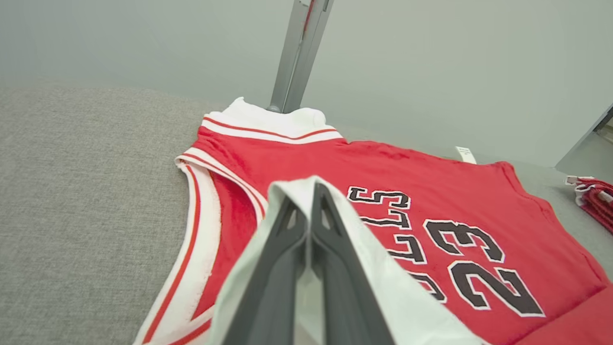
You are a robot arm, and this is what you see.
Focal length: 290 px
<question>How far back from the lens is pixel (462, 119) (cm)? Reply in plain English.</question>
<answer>Relative to the camera, pixel (462, 119) sits at a depth of 82.4 cm.</answer>
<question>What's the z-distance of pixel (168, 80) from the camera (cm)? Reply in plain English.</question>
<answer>In camera coordinates, pixel (168, 80) has a depth of 62.4 cm.</answer>
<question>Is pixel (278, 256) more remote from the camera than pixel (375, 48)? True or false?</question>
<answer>false</answer>
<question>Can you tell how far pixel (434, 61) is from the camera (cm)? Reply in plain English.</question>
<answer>In this image, the depth of pixel (434, 61) is roughly 70.2 cm.</answer>
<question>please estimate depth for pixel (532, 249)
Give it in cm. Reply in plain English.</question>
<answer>The photo places pixel (532, 249) at a depth of 29.0 cm.</answer>
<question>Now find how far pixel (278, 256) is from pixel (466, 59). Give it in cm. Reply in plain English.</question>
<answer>Measured point to point, pixel (466, 59) and pixel (278, 256) are 81.2 cm apart.</answer>
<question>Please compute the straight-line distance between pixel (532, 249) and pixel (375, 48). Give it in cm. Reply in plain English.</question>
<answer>The distance of pixel (532, 249) from pixel (375, 48) is about 52.1 cm.</answer>
